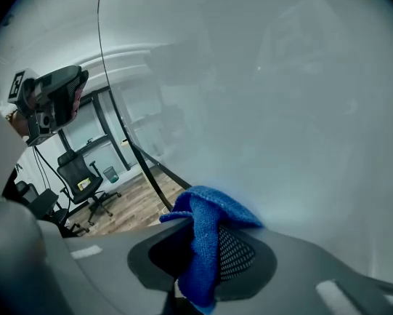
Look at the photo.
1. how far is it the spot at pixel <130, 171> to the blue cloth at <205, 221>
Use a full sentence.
The Euclidean distance from the spot at pixel <130, 171> to the blue cloth at <205, 221> measures 236 cm.
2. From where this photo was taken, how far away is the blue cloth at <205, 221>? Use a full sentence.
The estimated depth of the blue cloth at <205, 221> from the camera is 9 cm.
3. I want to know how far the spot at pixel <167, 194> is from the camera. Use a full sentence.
The distance between the lens and the spot at pixel <167, 194> is 125 cm.
